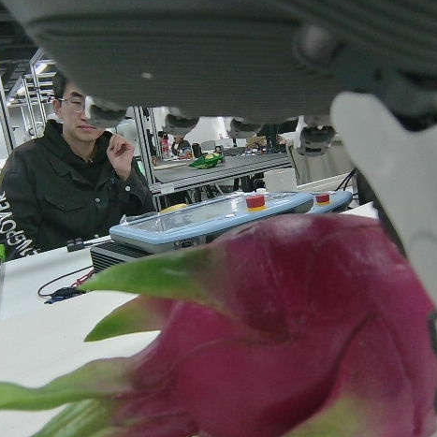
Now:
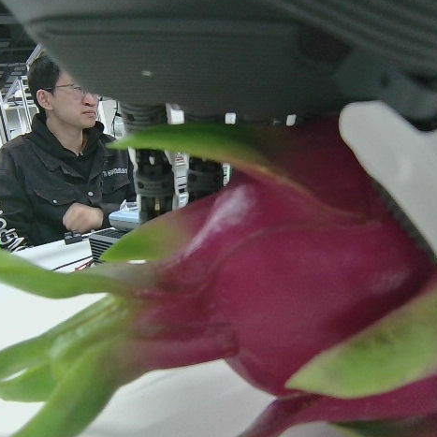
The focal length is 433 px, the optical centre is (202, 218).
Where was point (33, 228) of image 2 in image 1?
[40, 232]
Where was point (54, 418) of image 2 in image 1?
out of view
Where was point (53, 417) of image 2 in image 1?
out of view
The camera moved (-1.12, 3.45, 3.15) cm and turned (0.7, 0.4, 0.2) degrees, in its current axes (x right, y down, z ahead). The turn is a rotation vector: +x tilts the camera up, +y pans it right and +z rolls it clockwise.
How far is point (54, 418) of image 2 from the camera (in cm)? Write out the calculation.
Match in image 1: out of view, so can't triangulate
Estimated depth ≈ 10.3 cm
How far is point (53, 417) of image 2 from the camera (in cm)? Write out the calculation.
Match in image 1: out of view, so can't triangulate
Estimated depth ≈ 10.3 cm
